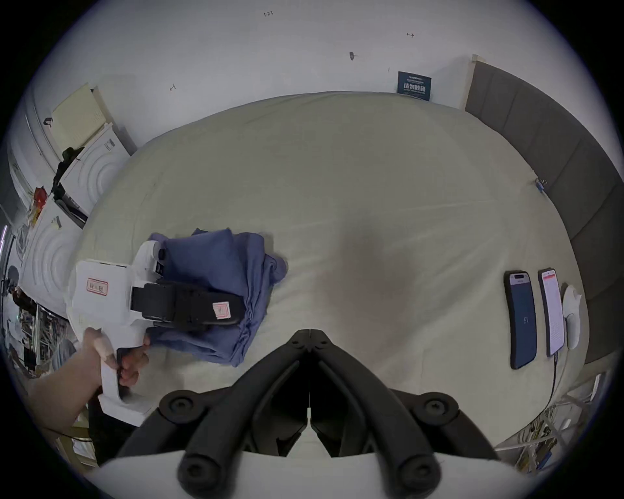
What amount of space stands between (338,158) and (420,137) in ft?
0.798

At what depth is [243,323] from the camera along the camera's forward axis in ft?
0.616

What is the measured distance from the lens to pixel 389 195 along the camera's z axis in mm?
265

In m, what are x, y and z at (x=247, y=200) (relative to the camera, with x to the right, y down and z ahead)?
(-0.110, -0.085, 0.295)

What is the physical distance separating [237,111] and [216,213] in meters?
0.701

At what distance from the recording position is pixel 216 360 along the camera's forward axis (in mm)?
176

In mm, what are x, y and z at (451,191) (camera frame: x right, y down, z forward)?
(245, -103, 255)

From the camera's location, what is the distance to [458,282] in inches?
7.43

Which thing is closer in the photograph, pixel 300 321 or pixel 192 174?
pixel 300 321

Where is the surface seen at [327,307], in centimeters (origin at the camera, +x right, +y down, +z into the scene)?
(1.7, 6.5, 20.2)

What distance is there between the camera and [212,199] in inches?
12.24

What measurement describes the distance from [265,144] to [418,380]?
1.711ft

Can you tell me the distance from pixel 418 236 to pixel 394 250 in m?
0.045

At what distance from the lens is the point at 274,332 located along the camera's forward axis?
196 mm

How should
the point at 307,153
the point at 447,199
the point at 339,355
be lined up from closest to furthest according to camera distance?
the point at 339,355 → the point at 447,199 → the point at 307,153

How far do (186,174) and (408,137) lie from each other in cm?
56.2

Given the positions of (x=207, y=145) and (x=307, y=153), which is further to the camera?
(x=207, y=145)

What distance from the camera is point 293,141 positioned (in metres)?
0.382

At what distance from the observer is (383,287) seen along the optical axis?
0.669 feet

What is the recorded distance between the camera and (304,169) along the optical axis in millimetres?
318

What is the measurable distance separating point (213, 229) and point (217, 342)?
7.10 inches

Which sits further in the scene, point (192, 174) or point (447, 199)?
point (192, 174)

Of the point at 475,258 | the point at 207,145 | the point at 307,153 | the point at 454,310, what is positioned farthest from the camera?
the point at 207,145
